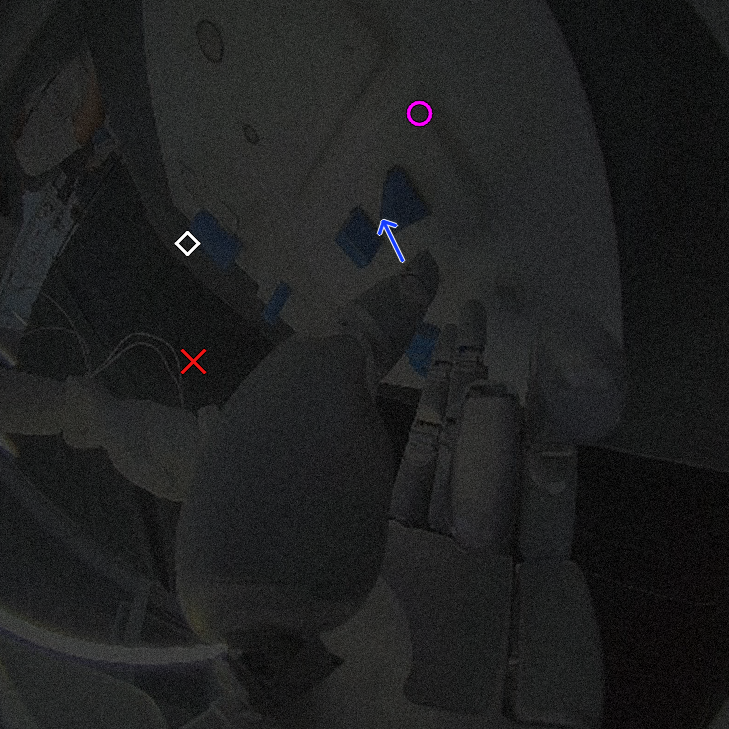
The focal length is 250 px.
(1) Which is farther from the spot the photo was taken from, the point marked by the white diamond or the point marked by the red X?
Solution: The point marked by the red X is further away.
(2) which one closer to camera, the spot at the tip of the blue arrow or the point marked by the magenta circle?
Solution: The point marked by the magenta circle, I think.
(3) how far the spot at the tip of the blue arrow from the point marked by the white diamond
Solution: approx 654 millimeters
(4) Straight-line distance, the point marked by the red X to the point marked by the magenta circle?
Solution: Looks like 1195 millimeters.
